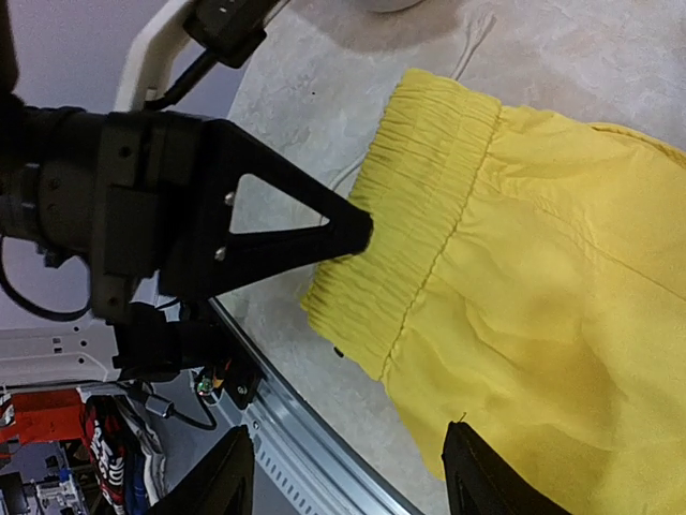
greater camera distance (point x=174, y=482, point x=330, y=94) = Point x=174, y=482.
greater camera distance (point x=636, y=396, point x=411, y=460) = Point x=411, y=460.
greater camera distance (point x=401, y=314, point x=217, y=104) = Point x=217, y=104.
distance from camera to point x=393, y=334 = 6.1 inches.
